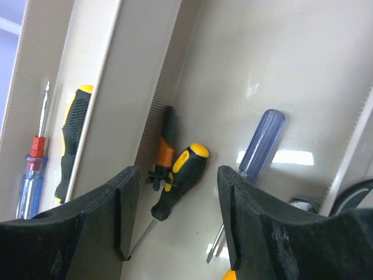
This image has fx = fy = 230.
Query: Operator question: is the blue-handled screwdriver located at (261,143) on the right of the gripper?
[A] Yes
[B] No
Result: [A]
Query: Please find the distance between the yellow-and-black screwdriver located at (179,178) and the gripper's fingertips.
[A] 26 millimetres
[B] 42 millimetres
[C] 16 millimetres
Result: [B]
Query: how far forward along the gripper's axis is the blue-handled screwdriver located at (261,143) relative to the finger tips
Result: 22 millimetres
